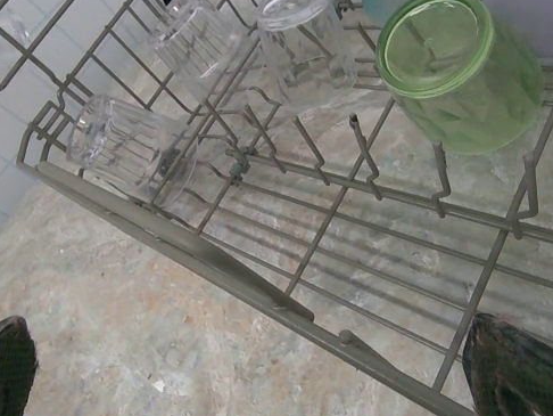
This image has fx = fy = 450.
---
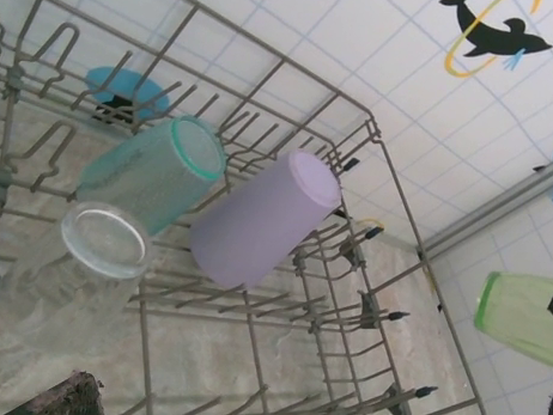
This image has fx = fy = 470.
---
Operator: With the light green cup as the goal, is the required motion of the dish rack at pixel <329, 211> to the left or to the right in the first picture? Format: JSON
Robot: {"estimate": "right"}
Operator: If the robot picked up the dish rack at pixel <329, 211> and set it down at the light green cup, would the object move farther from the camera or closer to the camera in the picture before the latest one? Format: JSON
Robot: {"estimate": "closer"}
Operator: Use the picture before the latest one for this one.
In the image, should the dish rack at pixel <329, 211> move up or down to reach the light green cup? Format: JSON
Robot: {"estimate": "up"}
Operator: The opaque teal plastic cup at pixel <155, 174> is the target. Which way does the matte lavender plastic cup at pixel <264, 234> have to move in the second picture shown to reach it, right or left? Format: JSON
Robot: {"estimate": "left"}
